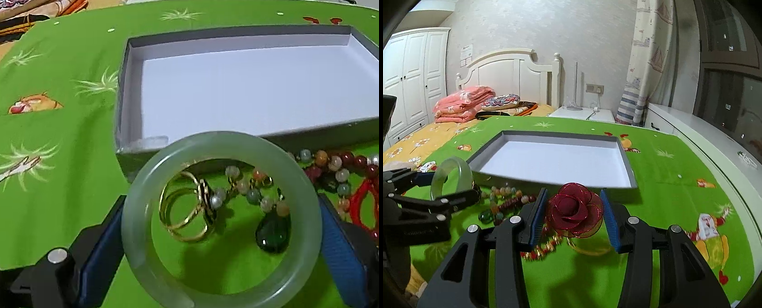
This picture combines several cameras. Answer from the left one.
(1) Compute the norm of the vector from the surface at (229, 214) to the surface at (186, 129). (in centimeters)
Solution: Around 8.2 centimeters
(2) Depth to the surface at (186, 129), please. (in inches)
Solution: Around 8.9 inches
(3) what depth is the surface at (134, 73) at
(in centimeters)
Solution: Around 27.6 centimeters
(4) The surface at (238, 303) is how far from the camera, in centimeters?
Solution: Around 9.2 centimeters
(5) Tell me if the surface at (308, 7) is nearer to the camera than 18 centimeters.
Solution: No
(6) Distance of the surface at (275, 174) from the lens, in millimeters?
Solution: Around 99 millimeters
